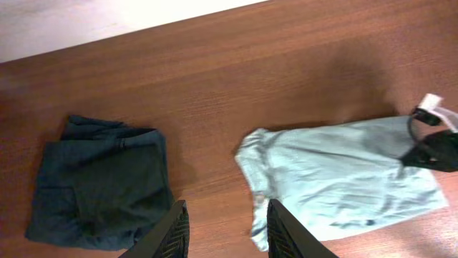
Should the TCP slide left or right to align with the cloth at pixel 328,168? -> Right
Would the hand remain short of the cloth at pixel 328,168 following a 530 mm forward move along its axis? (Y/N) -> N
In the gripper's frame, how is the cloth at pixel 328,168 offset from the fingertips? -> 203 mm right, then 212 mm down, then 324 mm forward
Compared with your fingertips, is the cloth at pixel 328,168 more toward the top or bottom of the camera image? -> Top
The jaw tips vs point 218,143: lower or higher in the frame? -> Lower
